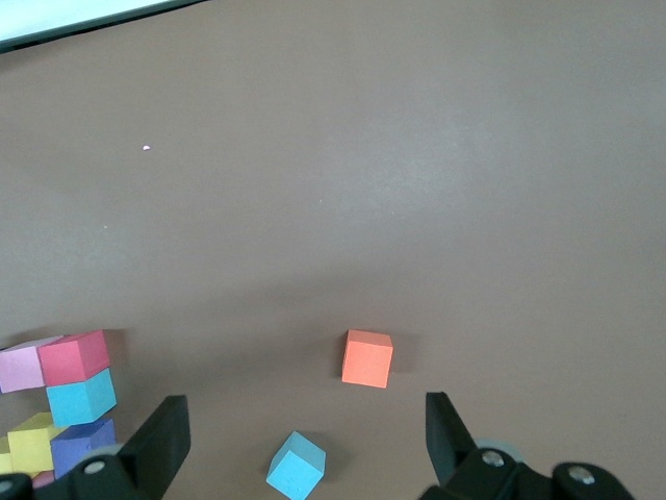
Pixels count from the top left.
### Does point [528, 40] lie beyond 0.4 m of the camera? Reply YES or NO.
YES

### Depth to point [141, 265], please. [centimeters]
61.3 cm

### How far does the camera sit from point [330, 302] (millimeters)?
605 mm

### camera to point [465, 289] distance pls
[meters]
0.595 m

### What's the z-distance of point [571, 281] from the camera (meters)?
0.588 m

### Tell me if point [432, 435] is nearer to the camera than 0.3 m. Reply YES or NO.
YES

